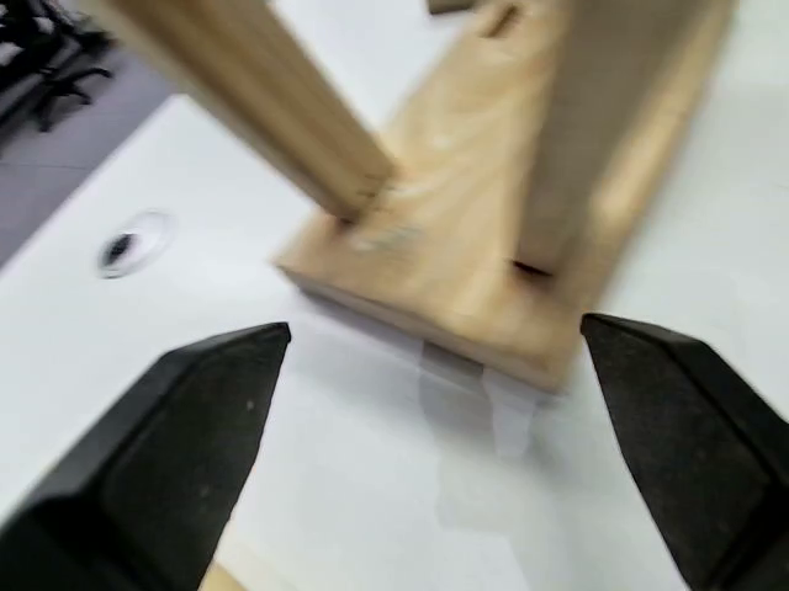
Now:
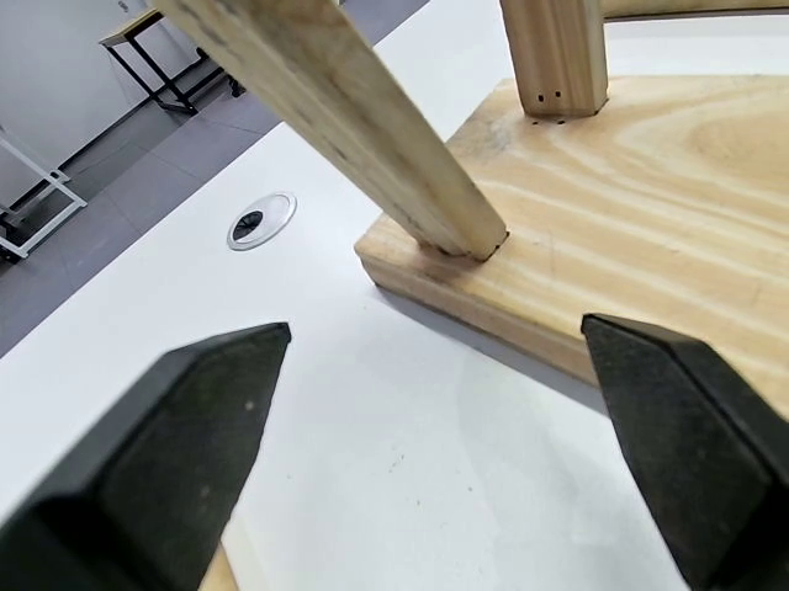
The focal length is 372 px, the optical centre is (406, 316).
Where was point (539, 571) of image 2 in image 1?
[478, 434]
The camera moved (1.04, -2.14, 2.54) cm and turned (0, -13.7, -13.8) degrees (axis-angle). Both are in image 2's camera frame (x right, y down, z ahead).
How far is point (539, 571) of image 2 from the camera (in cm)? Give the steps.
In image 1: (478, 434)
Lens distortion: small
With the camera's turn undone = (478, 434) rotated by (0, 13.7, 13.8) degrees = (542, 468)
Parallax in y = 468 - 571 = -103 px
Pixels from centre = 468 - 316 = 152 px
Depth = (focal length × move down - pixels from centre × move ahead) / parallax = (372 × (-2.14) - 152 × 2.54) / (-103) = (-796.08 - 386.08) / (-103) = -1182.16 / (-103) = 11.5 cm
